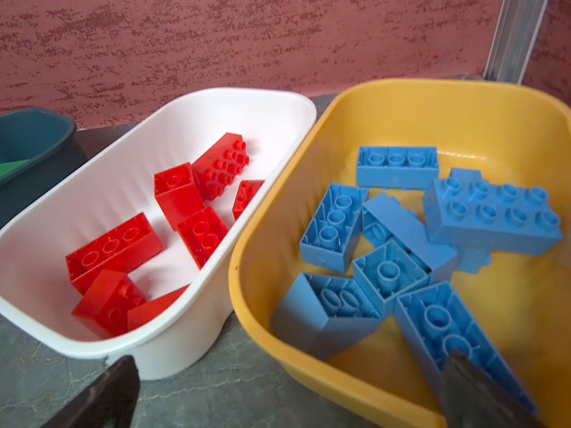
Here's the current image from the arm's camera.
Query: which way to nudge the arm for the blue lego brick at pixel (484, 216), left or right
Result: Right
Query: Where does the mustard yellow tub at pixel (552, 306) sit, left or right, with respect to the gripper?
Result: Right
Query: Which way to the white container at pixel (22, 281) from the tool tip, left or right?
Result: Left
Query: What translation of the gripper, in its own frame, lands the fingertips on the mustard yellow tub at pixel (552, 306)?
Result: 13.9 cm right; 3.1 cm down; 5.6 cm forward
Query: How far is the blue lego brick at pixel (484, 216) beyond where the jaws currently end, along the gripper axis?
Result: 8.0 cm
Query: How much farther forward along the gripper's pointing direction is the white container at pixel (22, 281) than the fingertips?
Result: 9.9 cm
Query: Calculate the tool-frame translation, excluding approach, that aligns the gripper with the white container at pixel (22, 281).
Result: 17.1 cm left; 5.0 cm down
